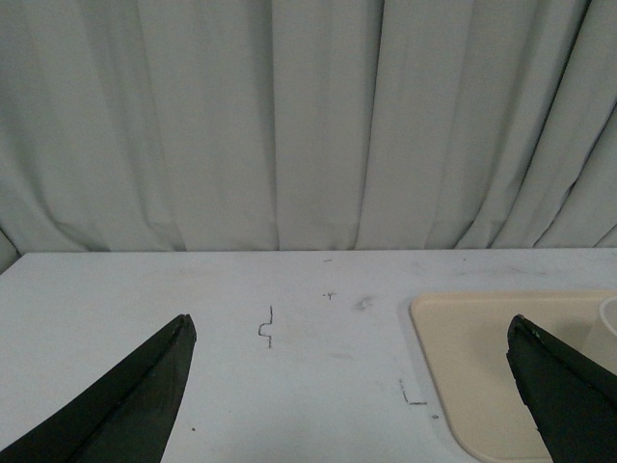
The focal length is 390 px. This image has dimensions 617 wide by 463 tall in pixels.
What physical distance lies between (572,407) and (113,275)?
585 millimetres

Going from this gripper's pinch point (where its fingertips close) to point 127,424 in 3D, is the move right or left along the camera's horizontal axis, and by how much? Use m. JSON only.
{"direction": "left", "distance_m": 0.042}

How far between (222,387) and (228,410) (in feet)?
0.095

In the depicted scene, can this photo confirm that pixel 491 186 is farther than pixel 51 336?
Yes

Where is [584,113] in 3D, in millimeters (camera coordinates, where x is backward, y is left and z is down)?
(-478, -347, -155)

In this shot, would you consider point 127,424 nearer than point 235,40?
Yes

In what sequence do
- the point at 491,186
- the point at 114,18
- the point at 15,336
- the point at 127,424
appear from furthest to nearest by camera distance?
the point at 491,186
the point at 15,336
the point at 114,18
the point at 127,424

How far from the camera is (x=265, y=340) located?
445 mm

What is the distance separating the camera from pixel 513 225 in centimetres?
58.8

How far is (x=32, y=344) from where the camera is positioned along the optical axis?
17.24 inches

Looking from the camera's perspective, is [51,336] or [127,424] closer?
[127,424]

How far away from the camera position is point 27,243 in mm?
589

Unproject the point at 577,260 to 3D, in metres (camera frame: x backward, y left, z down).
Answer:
(-0.594, -0.421, 0.037)

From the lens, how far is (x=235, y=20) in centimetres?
40.8

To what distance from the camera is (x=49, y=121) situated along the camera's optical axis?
1.531ft

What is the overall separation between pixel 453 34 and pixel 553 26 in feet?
0.365

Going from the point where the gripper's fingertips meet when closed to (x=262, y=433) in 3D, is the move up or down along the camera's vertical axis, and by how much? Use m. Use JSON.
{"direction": "down", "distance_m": 0.155}

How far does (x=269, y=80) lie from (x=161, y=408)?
1.402ft

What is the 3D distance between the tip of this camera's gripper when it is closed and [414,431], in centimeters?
30.1

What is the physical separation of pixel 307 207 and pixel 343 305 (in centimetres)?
14.6

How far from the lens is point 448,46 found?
16.95 inches

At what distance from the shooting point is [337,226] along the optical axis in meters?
0.574

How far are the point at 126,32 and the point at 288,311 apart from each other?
370mm

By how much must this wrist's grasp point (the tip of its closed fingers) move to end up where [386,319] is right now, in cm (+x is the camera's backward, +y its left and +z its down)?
(-37.4, -8.7, 8.1)

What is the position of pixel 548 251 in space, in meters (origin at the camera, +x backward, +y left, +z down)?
(-0.620, -0.390, 0.023)

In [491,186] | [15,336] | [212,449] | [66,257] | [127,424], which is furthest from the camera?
[66,257]

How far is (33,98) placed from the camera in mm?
453
